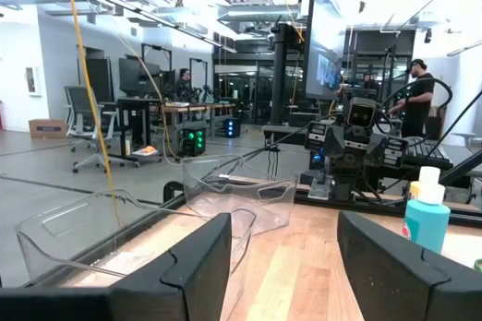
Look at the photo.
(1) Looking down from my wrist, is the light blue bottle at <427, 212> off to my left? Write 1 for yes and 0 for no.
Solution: 0
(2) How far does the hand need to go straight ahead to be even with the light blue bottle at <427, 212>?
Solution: The light blue bottle at <427, 212> lies ahead of the gripper tips, along the gripper axis, by 23.2 cm.
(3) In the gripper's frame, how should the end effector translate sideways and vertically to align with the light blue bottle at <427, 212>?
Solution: The in-plane displacement from the gripper axis to the light blue bottle at <427, 212> amounts to 20.3 cm right and 12.1 cm down.
